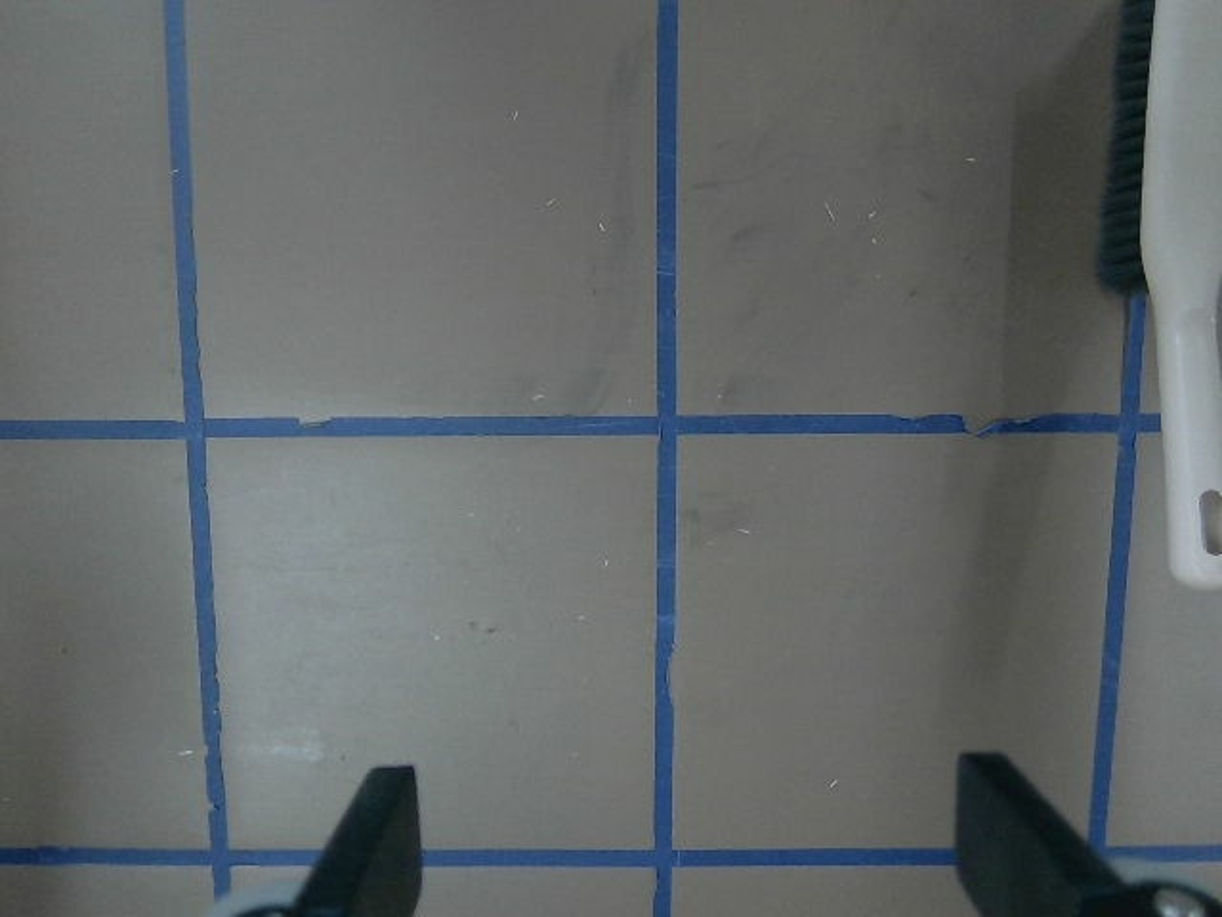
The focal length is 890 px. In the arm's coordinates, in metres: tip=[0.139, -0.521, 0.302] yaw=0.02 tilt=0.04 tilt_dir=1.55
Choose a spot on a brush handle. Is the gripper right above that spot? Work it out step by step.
Brush handle: at (1180, 182)
Going straight down, the gripper lands at: (642, 537)
Error right in the picture ≈ 0.237 m
Error up in the picture ≈ 0.159 m
Picture right, in the arm's axes = (cos(yaw), sin(yaw)) = (cos(0.02), sin(0.02)) = (1.000, 0.020)
Picture up, in the arm's axes = (-sin(yaw), cos(yaw)) = (-0.020, 1.000)
Move = error right × picture right + error up × picture up = 0.237 × (1.000, 0.020) + 0.159 × (-0.020, 1.000) = (0.234, 0.164) m
Target = tip + move = (0.139, -0.521) + (0.234, 0.164) = (0.373, -0.357) m
Distance to move = √(0.234² + 0.164²) = 0.286 m
Lined up (within 0.02 m)? 0.286 ≥ 0.02, so no
